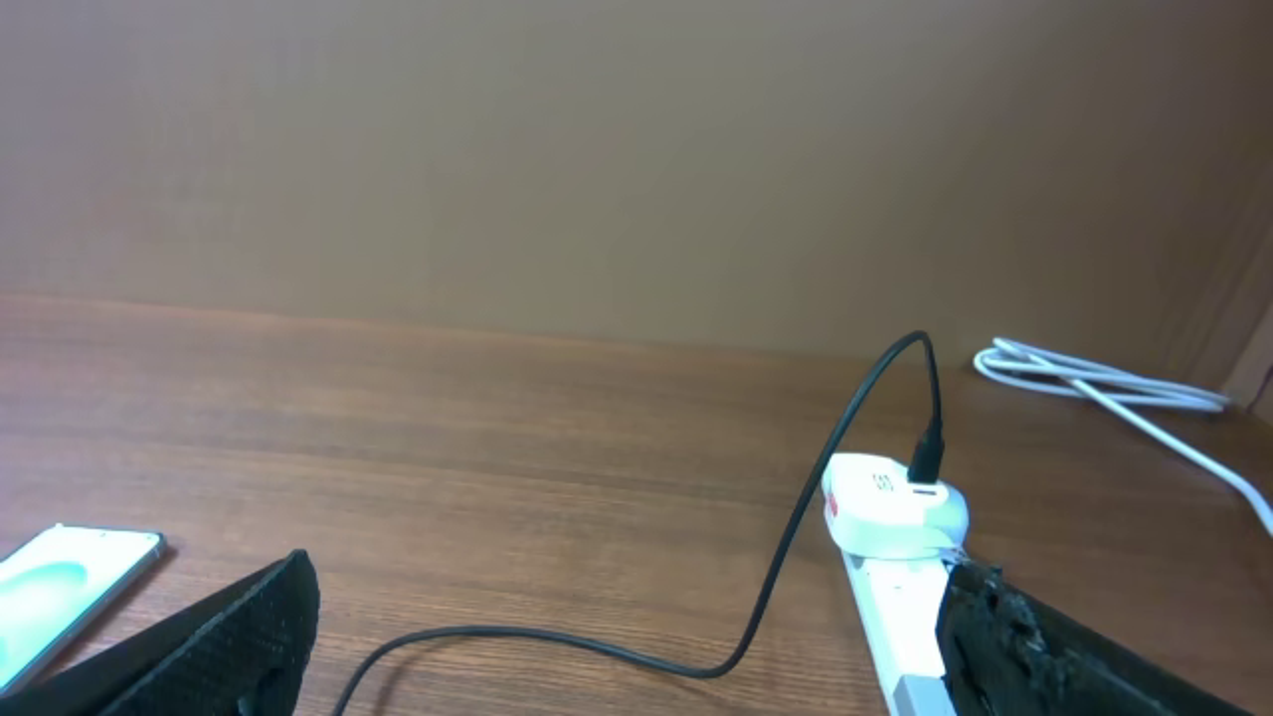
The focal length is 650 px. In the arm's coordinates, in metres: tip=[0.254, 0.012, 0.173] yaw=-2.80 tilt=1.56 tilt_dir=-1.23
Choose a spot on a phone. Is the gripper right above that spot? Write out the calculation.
Phone: at (76, 565)
Where the gripper would land: below the picture
Error right in the picture ≈ -0.273 m
Error up in the picture ≈ 0.176 m
Picture right, in the arm's axes = (cos(yaw), sin(yaw)) = (cos(-2.80), sin(-2.80)) = (-0.942, -0.335)
Picture up, in the arm's axes = (-sin(yaw), cos(yaw)) = (0.335, -0.942)
Move = error right × picture right + error up × picture up = -0.273 × (-0.942, -0.335) + 0.176 × (0.335, -0.942) = (0.316, -0.074) m
Target = tip + move = (0.254, 0.012) + (0.316, -0.074) = (0.570, -0.062) m
Length of the move = √(0.316² + (-0.074)²) = 0.325 m
Lined up (within 0.02 m)? 0.325 ≥ 0.02, so no
